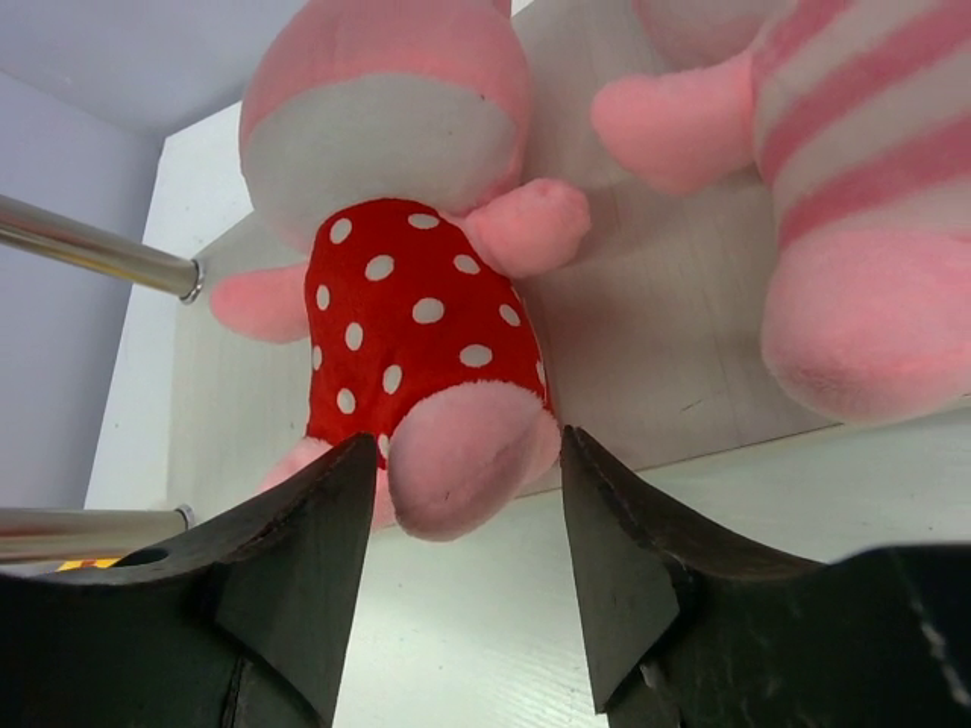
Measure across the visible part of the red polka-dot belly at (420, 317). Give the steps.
Real span ≈ 6.2 cm
Edges: (311, 357), (511, 284)
Span in pixels = √((511 − 311)² + (357 − 284)²) = 213 px
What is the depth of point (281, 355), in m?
0.306
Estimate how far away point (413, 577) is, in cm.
31.1
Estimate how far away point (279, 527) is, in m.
0.087
